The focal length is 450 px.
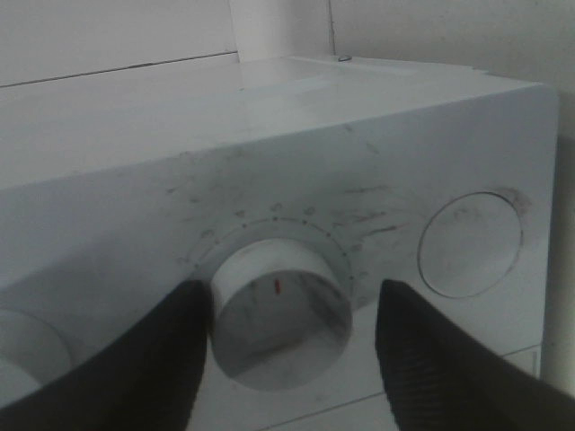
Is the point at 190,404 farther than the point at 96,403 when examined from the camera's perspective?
Yes

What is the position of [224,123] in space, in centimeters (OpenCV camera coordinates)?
(-1.9, -2.2, 13.5)

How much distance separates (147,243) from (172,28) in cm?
76.1

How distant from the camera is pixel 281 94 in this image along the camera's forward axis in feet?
0.561

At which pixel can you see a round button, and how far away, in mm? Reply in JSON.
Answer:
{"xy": [469, 242], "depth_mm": 138}

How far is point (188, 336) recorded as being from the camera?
0.106 m

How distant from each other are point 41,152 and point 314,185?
0.079 metres

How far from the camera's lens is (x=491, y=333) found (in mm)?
153

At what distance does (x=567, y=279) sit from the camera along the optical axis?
0.165 metres

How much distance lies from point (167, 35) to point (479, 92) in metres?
0.755

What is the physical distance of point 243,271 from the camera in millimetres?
113

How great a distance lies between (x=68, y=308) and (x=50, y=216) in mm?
25

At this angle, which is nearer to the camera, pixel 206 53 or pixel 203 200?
pixel 203 200

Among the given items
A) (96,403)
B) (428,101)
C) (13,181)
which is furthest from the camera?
(428,101)

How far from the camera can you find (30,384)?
0.340 feet

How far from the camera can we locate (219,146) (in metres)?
0.113

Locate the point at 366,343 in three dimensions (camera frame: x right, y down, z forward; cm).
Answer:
(2.5, 4.6, 14.1)

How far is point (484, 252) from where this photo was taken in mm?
140
